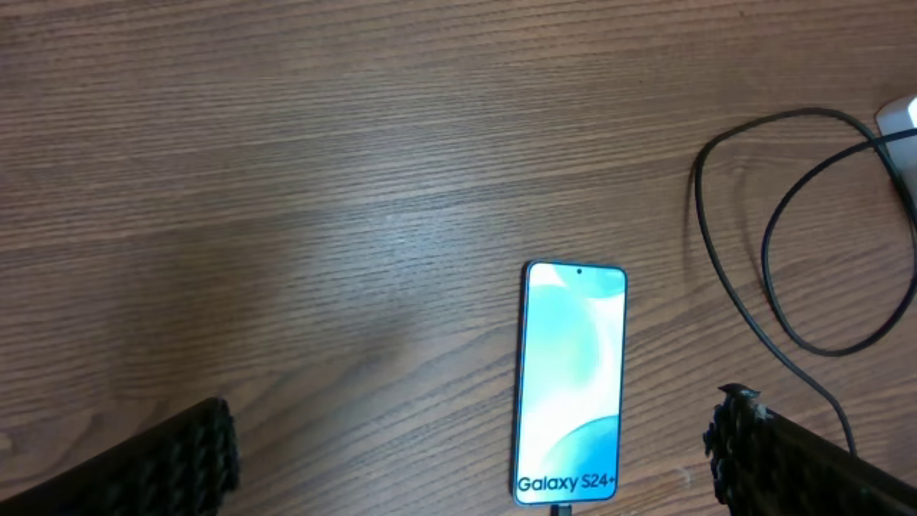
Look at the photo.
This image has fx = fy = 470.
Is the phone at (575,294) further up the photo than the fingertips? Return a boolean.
true
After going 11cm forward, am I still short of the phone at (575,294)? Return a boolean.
true
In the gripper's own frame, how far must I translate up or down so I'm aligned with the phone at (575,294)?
8.5cm down
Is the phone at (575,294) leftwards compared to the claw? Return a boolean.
false
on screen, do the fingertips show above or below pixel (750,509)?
above
